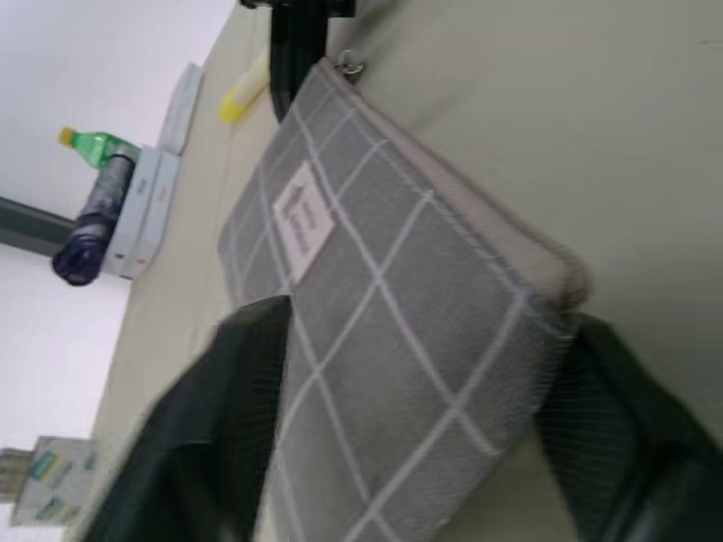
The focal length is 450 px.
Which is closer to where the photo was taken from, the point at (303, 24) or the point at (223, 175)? The point at (303, 24).
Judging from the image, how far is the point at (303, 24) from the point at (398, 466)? 21.1 cm.
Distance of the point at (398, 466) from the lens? 9.7 cm.
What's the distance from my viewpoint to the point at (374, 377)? 11.1 cm.
